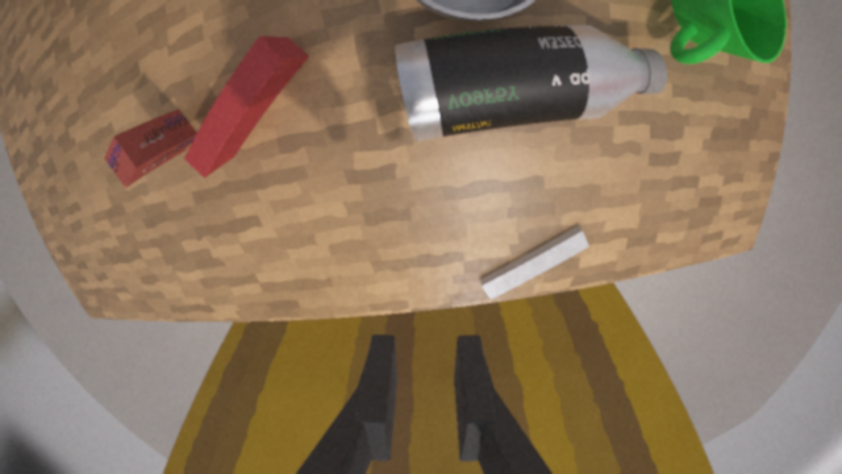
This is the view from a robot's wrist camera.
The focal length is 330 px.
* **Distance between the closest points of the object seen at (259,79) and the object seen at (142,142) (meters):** 0.018 metres
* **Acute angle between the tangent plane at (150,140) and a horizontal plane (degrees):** 90°
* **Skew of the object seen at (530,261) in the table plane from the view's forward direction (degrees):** 55°
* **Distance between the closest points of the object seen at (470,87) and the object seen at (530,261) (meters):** 0.096 metres
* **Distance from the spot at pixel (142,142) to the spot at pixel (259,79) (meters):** 0.095 metres
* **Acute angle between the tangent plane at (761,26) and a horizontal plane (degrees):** 87°
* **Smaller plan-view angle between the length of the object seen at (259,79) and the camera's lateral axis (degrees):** 43°
